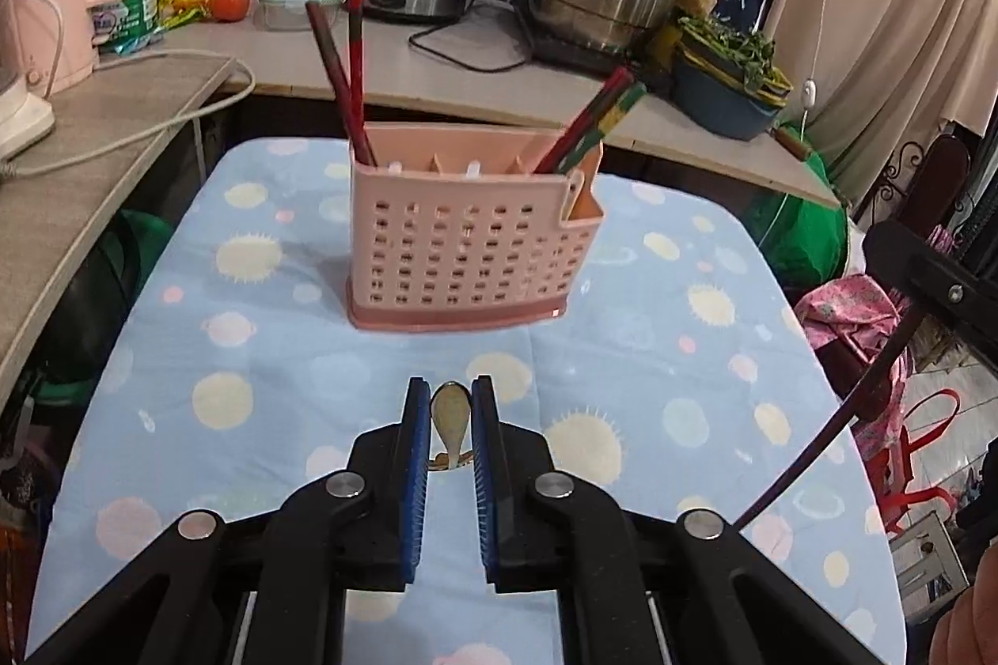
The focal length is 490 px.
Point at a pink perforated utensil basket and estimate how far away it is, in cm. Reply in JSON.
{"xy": [458, 241], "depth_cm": 32.2}
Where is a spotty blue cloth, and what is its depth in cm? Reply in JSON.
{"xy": [678, 384], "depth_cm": 37.0}
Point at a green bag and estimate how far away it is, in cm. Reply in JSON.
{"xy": [806, 238], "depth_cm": 84.8}
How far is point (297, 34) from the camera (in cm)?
71.0
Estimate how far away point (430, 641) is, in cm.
21.4
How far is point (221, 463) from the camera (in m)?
0.270
